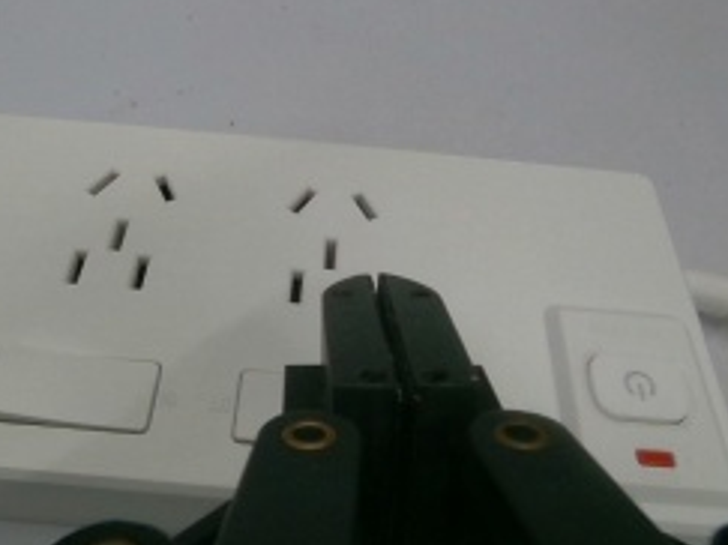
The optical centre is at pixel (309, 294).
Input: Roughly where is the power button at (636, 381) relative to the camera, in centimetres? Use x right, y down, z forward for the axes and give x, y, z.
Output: 6.1, 1.6, 12.1
